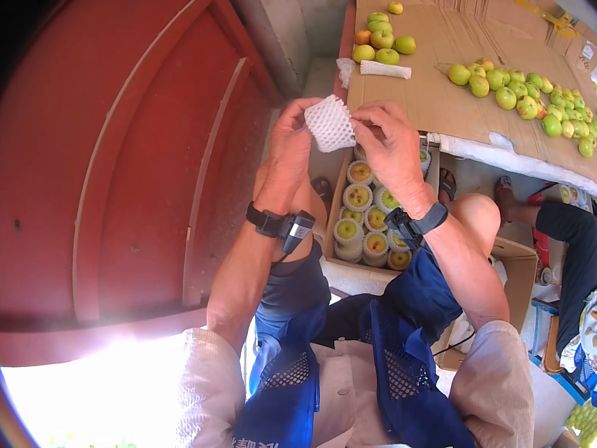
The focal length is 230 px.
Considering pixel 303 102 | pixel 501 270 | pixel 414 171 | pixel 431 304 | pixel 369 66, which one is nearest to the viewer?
pixel 414 171

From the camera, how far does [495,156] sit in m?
0.36

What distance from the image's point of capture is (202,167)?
56.5cm

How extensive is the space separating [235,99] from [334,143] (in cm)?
49.9

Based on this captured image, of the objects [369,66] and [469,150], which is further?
[369,66]

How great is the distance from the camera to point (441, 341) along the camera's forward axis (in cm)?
48.3

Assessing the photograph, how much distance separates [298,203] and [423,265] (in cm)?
25.6

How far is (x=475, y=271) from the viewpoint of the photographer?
9.76 inches

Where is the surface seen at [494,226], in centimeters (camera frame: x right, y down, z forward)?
(32.8, 0.0, 28.0)

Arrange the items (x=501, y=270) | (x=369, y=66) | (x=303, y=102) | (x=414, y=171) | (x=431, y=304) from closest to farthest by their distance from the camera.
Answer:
(x=414, y=171), (x=303, y=102), (x=431, y=304), (x=369, y=66), (x=501, y=270)

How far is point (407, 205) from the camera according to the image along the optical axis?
0.28m

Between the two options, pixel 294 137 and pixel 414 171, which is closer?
pixel 414 171

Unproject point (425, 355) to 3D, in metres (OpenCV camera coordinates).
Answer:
(0.190, 0.202, 0.269)

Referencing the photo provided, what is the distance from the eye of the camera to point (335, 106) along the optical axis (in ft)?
0.87

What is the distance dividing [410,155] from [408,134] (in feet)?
0.09

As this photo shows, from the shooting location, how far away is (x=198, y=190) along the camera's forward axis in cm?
55.5

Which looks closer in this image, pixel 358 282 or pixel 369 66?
pixel 369 66

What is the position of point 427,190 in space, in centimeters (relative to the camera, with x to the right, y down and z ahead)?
(17.5, -4.8, 27.6)

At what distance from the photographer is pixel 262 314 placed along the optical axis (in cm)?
44.1

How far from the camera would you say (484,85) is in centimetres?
34.0

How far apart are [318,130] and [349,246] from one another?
1.373ft

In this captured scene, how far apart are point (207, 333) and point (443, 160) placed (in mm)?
968

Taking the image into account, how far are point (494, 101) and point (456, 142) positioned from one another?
23.3cm
